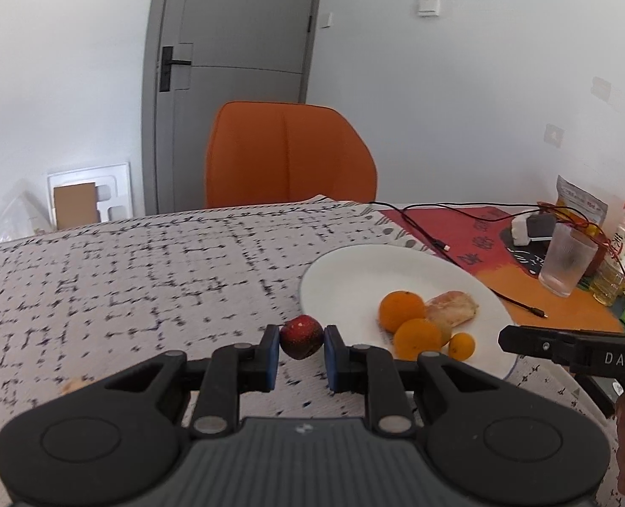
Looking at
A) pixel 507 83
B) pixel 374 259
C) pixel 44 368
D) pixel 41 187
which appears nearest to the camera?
pixel 44 368

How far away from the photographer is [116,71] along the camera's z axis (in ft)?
3.607

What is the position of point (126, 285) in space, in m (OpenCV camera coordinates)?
(-0.187, 0.032, 0.277)

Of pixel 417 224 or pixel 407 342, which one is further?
pixel 417 224

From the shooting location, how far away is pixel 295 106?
0.802 meters

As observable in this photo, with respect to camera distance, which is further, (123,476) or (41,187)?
(41,187)

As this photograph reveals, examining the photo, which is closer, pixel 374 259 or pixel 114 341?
pixel 114 341

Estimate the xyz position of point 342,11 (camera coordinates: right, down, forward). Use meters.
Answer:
(0.160, -1.204, 1.217)

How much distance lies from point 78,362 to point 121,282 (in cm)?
11.0

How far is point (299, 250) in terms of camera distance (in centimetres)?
38.6

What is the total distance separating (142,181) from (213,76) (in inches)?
25.67

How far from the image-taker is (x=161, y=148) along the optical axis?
4.619 feet

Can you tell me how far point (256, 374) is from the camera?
0.093 m

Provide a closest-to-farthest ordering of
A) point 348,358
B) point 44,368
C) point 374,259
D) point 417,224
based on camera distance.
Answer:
point 348,358 → point 44,368 → point 374,259 → point 417,224

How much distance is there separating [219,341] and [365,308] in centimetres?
13.9

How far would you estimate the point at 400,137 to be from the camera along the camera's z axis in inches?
43.66

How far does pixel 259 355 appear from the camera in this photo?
103 mm

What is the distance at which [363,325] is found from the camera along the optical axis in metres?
0.277

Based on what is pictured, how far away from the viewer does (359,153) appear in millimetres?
829

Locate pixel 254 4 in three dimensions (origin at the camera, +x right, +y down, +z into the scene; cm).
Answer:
(-28.9, -129.6, 123.4)

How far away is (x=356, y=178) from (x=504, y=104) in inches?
19.97

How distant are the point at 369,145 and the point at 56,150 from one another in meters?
1.517

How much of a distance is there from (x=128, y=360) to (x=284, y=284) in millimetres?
172
